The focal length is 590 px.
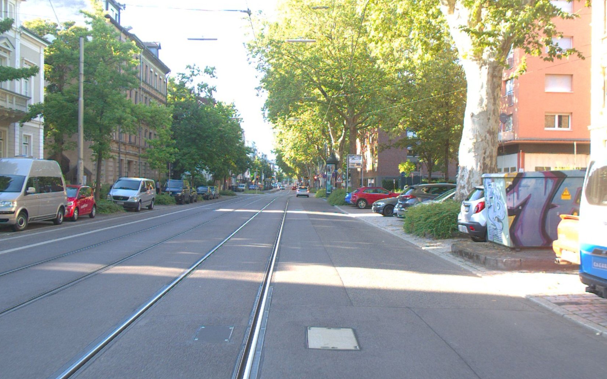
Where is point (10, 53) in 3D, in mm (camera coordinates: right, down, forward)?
(-16116, -7106, 32418)

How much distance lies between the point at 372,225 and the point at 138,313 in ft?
63.6

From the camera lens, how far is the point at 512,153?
46.7 meters

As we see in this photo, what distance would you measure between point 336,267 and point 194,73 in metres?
54.3

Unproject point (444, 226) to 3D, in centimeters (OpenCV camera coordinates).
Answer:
(417, 104, 1743)

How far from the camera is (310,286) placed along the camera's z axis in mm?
9085

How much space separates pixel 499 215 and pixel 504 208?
306mm

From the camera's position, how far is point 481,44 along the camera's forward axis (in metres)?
17.5

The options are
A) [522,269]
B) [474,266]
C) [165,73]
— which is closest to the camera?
[522,269]

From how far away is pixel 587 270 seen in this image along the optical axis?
25.6 ft

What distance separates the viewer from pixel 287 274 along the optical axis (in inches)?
400

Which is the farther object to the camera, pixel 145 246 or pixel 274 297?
pixel 145 246

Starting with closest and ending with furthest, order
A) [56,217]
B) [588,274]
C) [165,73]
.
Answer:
[588,274], [56,217], [165,73]

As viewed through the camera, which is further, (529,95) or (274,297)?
(529,95)

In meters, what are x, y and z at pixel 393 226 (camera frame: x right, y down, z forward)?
(3.55, 1.42, 23.47)

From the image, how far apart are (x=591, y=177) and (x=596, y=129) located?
29.1m

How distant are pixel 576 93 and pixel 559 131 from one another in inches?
124

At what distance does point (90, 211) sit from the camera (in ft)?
89.3

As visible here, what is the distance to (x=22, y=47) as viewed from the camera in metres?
34.5

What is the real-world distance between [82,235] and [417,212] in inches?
414

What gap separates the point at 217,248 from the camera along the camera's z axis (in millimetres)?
14354

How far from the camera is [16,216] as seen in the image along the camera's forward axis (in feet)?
63.8

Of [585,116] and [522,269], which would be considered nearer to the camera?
[522,269]
